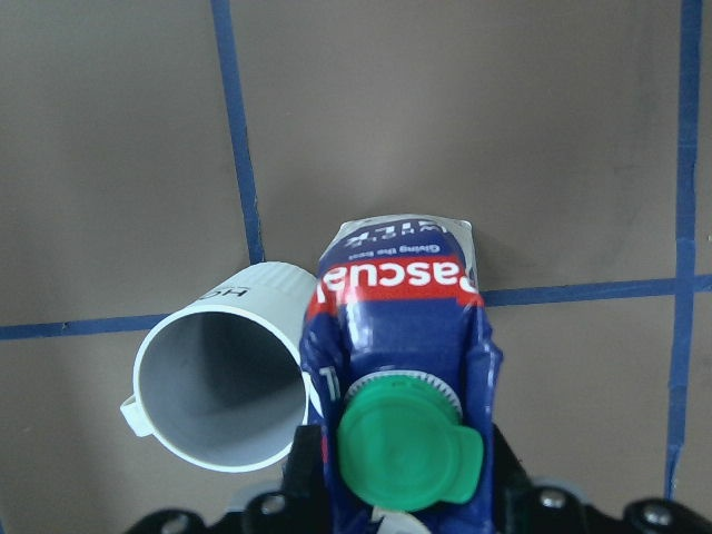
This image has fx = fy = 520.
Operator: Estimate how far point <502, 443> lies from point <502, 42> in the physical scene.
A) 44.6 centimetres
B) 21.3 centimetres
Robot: B) 21.3 centimetres
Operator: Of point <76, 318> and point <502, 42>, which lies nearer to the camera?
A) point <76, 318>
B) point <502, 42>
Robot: B) point <502, 42>
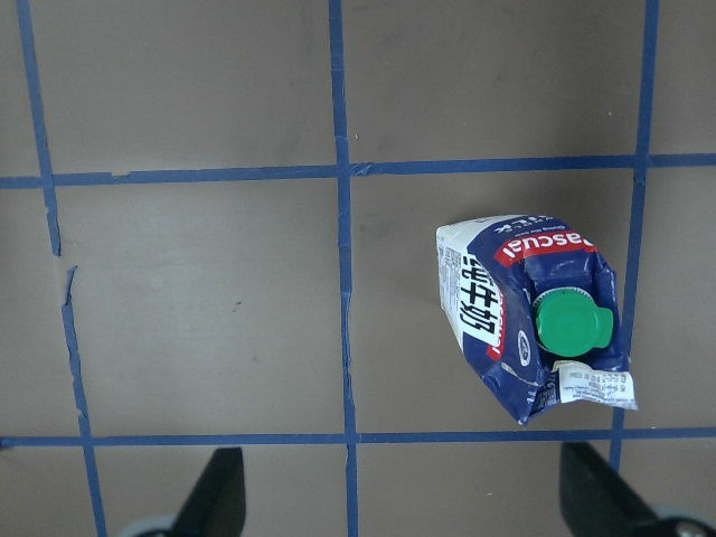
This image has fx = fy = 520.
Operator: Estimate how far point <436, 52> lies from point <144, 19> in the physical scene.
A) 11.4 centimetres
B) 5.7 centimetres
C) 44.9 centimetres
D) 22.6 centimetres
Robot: D) 22.6 centimetres
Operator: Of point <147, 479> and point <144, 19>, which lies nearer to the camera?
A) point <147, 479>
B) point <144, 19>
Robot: B) point <144, 19>
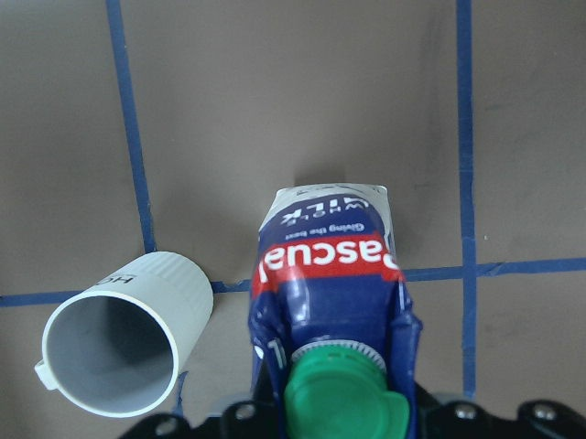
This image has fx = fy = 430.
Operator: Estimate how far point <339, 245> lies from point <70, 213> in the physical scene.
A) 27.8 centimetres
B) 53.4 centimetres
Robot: A) 27.8 centimetres
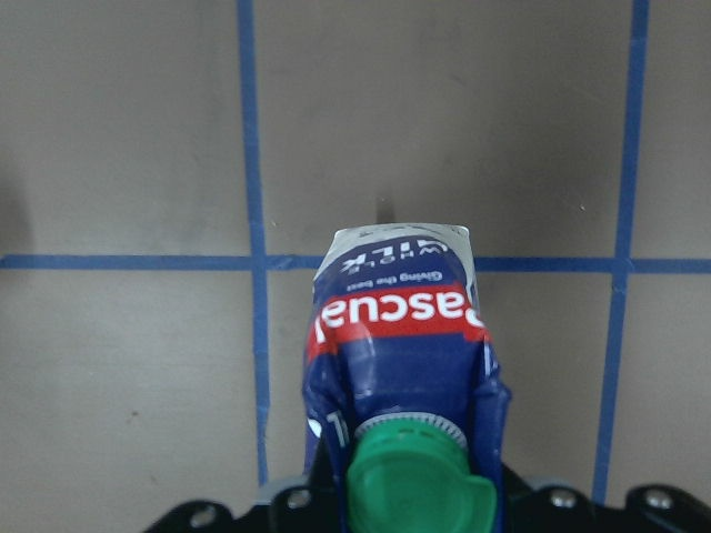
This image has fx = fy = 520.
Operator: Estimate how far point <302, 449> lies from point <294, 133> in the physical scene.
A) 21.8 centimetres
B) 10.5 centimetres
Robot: A) 21.8 centimetres
